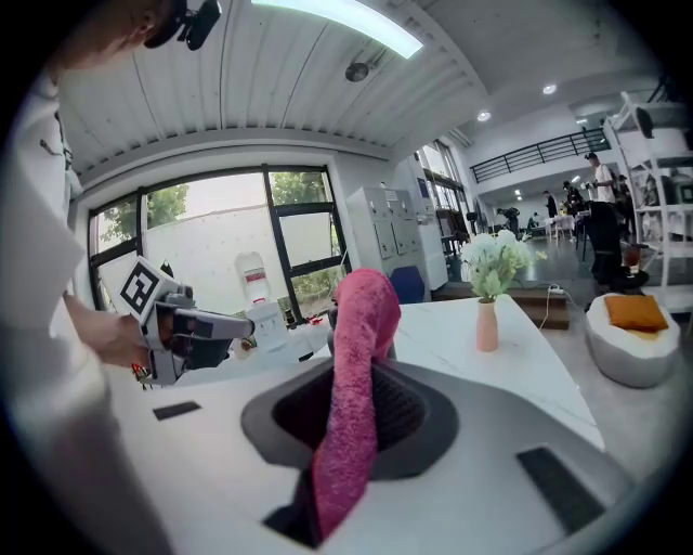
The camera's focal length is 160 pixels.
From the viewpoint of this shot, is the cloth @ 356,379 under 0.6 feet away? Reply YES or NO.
YES

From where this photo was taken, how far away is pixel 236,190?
roughly 5.7 feet

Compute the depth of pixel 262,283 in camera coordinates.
roughly 4.6 feet

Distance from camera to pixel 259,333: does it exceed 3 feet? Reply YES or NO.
YES

